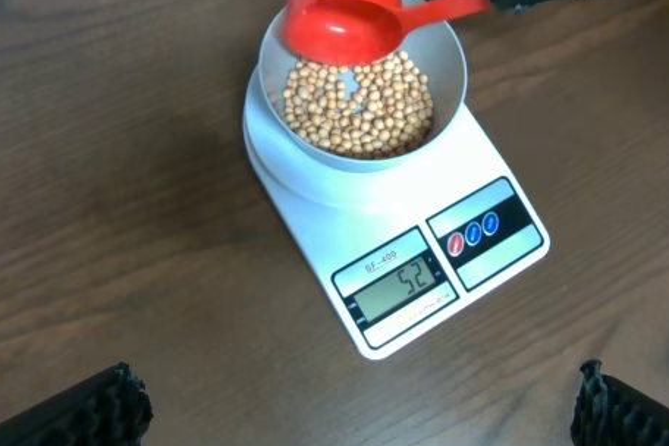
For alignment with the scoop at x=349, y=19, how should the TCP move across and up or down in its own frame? To center the scoop at x=349, y=19 on the tool axis, the gripper moves 0.8 cm to the left and 6.2 cm up.
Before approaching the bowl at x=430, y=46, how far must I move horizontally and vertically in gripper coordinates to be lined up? To line the gripper up with the bowl at x=430, y=46 in its own frame, it should move 4.2 cm to the right and 4.6 cm up.
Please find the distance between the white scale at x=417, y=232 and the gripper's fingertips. 22.3 cm.
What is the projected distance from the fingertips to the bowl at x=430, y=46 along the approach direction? Something like 25.1 cm.
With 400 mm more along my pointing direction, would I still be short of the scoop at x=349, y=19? no
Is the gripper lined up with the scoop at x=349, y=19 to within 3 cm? no
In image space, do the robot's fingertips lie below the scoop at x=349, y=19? Yes.
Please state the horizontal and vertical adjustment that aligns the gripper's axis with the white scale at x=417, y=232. It's 3.5 cm to the right and 6.5 cm down.
